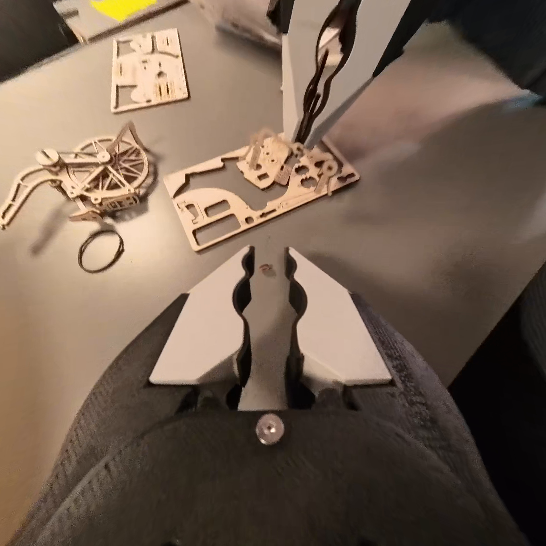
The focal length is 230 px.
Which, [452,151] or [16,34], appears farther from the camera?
[16,34]

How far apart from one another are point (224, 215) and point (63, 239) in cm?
14.4

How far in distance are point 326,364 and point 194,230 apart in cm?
16.9

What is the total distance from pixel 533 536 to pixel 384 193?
251mm

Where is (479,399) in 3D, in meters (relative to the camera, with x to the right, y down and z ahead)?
(0.134, 0.082, 0.148)

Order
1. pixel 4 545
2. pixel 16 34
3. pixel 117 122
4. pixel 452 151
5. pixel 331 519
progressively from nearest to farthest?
pixel 331 519 < pixel 4 545 < pixel 452 151 < pixel 117 122 < pixel 16 34

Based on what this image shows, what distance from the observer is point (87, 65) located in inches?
12.19

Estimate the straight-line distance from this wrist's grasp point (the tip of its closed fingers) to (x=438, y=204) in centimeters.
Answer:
16.1

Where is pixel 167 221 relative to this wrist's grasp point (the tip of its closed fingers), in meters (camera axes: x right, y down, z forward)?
(-0.095, -0.031, 0.054)

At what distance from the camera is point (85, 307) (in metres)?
0.177

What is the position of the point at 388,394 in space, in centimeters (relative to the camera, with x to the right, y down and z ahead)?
(3.1, 3.2, 6.1)

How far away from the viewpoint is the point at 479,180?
0.210m

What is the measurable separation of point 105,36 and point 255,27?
0.263 meters

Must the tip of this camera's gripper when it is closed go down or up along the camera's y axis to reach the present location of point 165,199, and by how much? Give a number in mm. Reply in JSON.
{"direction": "up", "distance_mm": 55}

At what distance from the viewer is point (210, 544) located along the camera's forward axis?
0.037 m

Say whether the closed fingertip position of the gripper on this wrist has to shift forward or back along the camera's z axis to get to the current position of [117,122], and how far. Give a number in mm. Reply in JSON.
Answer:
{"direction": "forward", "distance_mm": 109}

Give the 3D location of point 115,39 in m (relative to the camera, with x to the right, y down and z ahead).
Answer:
(-0.227, -0.337, 0.331)

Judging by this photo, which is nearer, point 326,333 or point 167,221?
point 326,333

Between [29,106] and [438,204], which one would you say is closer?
[438,204]

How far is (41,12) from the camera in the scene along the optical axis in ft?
1.147

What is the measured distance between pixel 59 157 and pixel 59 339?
157 mm

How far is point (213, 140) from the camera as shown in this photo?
244mm

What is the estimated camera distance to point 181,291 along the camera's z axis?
0.590 ft

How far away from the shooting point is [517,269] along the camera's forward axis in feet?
0.577

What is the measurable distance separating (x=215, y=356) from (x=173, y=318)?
0.025 meters

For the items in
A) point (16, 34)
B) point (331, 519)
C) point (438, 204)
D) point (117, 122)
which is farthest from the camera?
point (16, 34)

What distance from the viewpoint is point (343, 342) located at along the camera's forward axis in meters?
0.075
